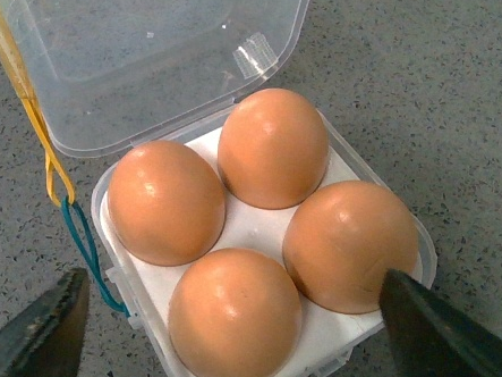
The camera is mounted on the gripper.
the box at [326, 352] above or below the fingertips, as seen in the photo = below
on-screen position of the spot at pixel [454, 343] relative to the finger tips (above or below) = below
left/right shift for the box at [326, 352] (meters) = 0.035 to the right
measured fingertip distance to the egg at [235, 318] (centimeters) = 3.2
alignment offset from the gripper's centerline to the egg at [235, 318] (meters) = 0.004 to the right / 0.028 down
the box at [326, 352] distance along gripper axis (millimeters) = 20
